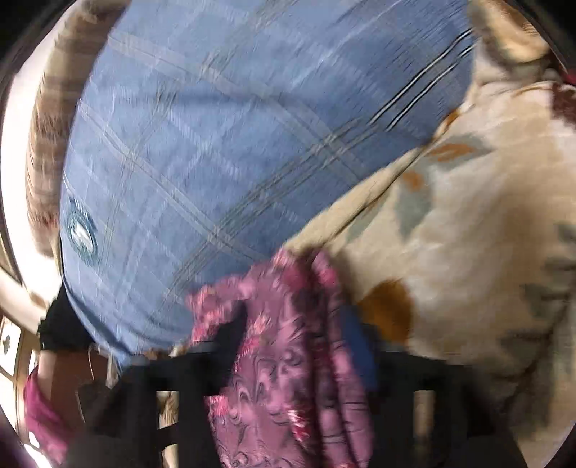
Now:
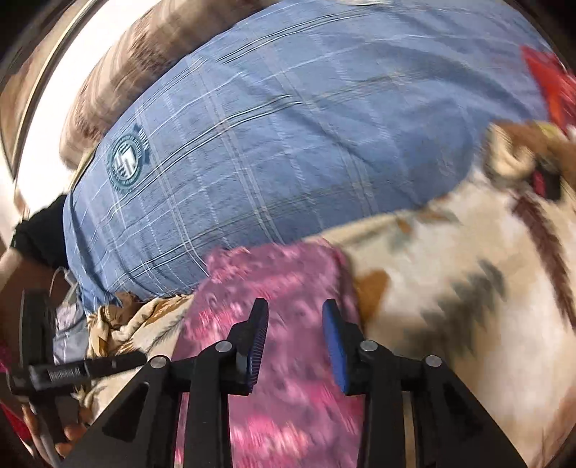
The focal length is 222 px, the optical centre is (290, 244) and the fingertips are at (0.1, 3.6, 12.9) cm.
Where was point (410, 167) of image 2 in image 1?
[386, 88]
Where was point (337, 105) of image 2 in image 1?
[236, 54]
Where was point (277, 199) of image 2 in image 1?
[223, 212]
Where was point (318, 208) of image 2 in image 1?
[280, 202]
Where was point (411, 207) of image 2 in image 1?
[415, 146]
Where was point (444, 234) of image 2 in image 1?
[476, 177]
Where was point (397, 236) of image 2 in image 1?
[405, 199]
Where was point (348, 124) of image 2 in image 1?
[261, 70]
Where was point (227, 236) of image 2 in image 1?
[199, 274]
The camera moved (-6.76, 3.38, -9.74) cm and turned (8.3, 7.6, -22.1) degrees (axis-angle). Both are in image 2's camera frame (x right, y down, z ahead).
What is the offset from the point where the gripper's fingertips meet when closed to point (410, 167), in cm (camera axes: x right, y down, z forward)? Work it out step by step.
Same point in image 1: (386, 88)
Lens distortion: too large to triangulate
Estimated depth ≈ 27.0 cm
Right of the camera ≈ 17.1 cm
Down from the camera ≈ -11.0 cm
From the fingertips = (right, down, depth) - fingertips = (17.1, -11.0, 27.0) - (0.1, 3.6, 12.9) = (17.0, -14.6, 14.1) cm
Would the fingertips close on that exact spot? no
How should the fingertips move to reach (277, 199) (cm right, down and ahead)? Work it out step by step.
Same point in image 1: (223, 212)
Lens distortion: small
Corrected for the turn = (223, 212) rotated by (-8.3, -7.6, 22.1) degrees = (203, 214)
Disparity in x = 203 - 277 = -74 px
Pixels from centre = 203 - 290 = -87 px
Depth = (focal length * move right - pixels from centre * move ahead) / disparity = (222 * (-6.76) - (-87) * (-9.74)) / (-74) = (-1500.72 - 847.38) / (-74) = -2348.1 / (-74) = 31.7 cm
Right of the camera ≈ -1.9 cm
Down from the camera ≈ -6.6 cm
From the fingertips = (right, down, depth) - fingertips = (-1.9, -6.6, 31.7) - (0.1, 3.6, 12.9) = (-2.0, -10.2, 18.8) cm
Would the fingertips close on that exact spot? no
